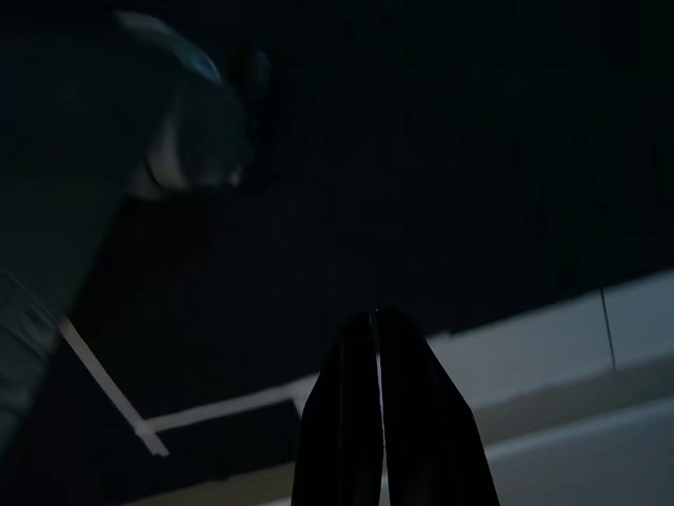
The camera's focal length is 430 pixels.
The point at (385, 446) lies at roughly 0.069 m from the camera.
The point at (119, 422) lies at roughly 0.798 m from the camera.
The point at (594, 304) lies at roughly 0.677 m from the camera.
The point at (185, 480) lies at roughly 0.835 m from the camera.
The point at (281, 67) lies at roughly 0.573 m from the camera.
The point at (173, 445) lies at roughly 0.811 m from the camera.
